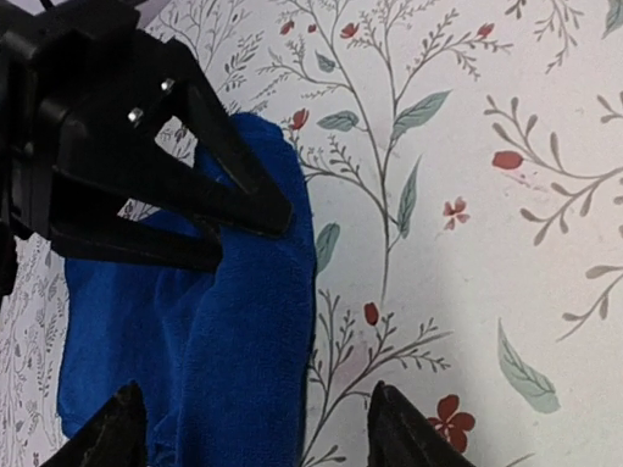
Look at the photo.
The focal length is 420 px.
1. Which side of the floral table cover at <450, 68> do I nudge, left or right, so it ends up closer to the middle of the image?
Right.
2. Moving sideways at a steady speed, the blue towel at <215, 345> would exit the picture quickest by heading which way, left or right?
Left.
